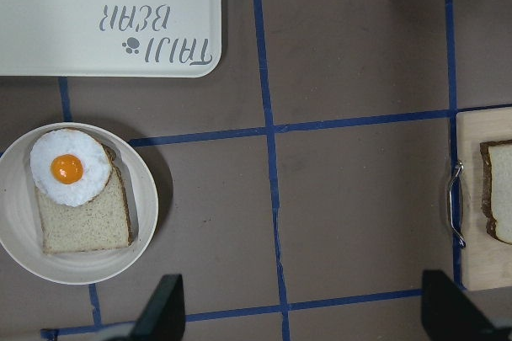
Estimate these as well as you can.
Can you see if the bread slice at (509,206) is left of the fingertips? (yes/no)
No.

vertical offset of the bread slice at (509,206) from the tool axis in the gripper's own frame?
2.5 inches down.

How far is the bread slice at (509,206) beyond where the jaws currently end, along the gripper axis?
12.9 inches.

